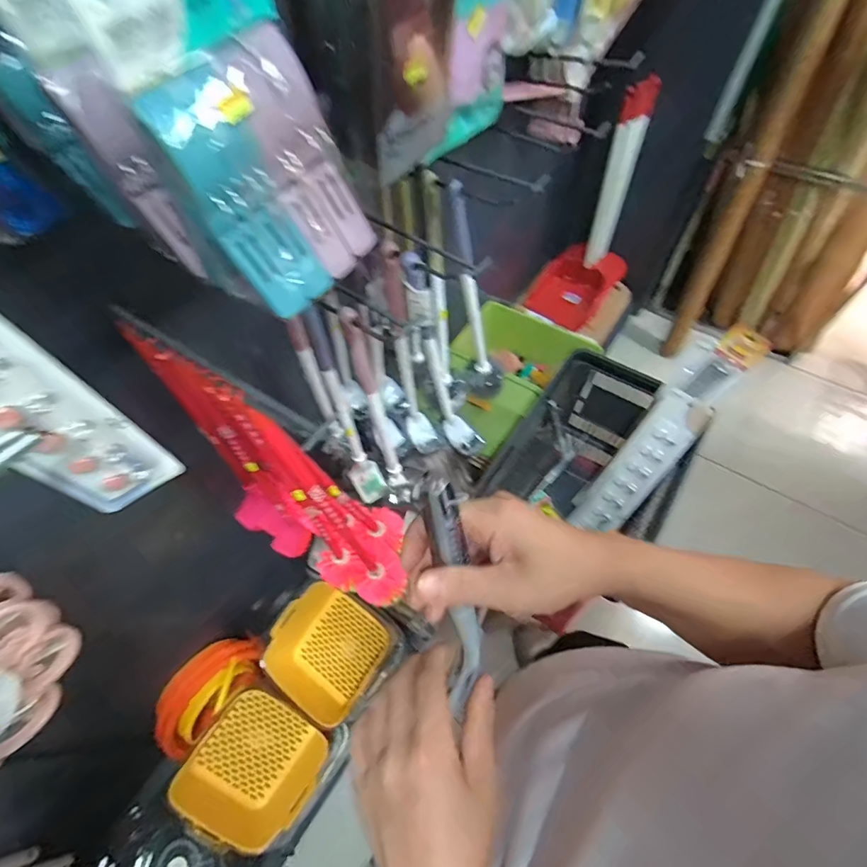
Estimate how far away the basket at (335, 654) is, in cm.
100.8
